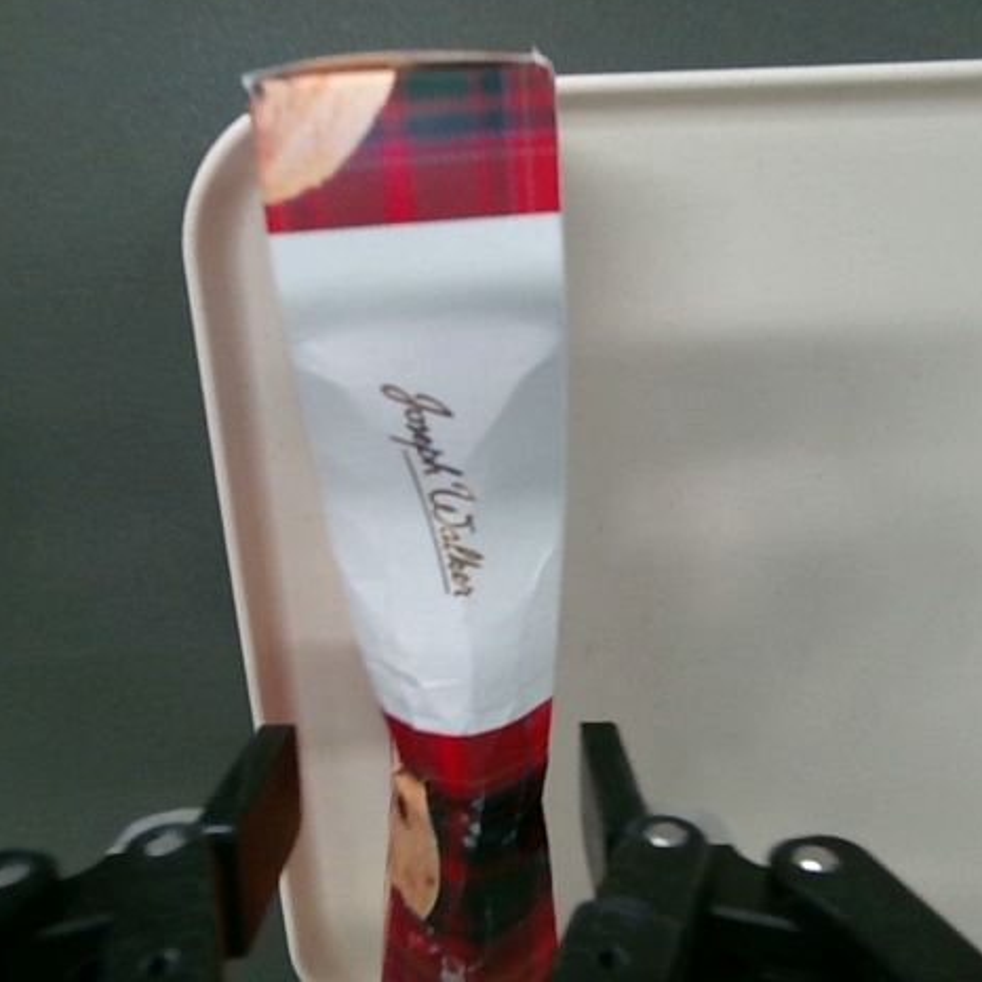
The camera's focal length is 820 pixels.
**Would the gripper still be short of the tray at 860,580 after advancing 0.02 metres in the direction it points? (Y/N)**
Y.

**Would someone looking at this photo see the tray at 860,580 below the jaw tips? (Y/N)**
N.

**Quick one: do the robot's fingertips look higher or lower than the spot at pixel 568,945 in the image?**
The robot's fingertips are higher in the image.

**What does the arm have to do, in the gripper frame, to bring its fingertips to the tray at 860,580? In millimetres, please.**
The hand-frame displacement from the fingertips to the tray at 860,580 is 108 millimetres to the right, 20 millimetres up and 49 millimetres forward.

